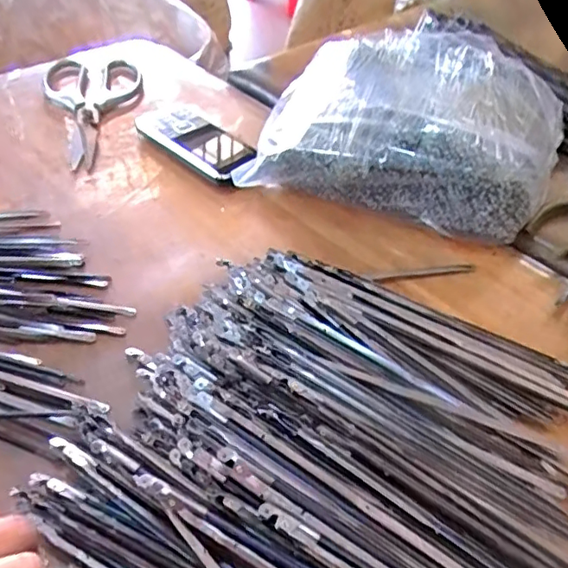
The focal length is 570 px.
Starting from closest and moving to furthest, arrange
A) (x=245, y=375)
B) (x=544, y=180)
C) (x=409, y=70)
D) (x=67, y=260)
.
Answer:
1. (x=245, y=375)
2. (x=67, y=260)
3. (x=544, y=180)
4. (x=409, y=70)

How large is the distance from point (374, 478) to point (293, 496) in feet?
0.12

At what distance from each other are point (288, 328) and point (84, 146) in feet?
0.94

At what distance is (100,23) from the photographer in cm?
91.7

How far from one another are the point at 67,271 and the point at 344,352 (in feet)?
0.66

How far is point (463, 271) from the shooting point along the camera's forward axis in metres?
0.42

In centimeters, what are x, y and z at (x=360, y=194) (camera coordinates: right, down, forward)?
(6.2, -7.2, 46.2)

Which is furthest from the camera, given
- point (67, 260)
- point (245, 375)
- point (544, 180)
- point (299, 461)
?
point (544, 180)

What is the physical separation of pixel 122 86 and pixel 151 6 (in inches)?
14.74

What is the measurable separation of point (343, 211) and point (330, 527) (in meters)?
0.27

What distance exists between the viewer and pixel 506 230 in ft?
1.42

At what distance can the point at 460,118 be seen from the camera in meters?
0.43

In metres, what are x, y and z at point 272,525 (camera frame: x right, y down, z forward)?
(-0.005, 0.104, 0.248)

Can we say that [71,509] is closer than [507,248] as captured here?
Yes

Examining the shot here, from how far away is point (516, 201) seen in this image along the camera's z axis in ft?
1.36

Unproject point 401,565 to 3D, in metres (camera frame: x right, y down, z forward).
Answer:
(0.049, 0.118, 0.241)

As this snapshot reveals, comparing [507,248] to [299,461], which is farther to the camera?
[507,248]

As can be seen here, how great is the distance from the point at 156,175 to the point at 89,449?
0.880ft

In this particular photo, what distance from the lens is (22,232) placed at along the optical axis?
1.327 ft

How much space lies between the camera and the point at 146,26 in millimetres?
885

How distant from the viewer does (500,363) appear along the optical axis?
1.131ft

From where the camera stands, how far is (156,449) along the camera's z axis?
0.947 feet

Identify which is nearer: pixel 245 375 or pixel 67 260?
pixel 245 375
